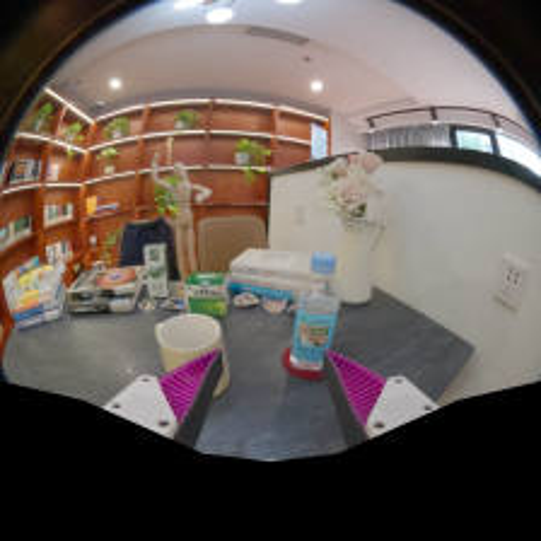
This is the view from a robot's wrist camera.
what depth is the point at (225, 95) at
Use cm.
Approximately 177.0 centimeters.
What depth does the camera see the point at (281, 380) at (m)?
Approximately 0.266 meters.
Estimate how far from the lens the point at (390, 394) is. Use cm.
Approximately 7.4 centimeters.
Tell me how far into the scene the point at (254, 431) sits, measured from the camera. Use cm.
Approximately 18.2 centimeters.
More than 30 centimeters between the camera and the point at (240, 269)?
Yes.
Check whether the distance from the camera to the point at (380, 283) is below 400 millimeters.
No.
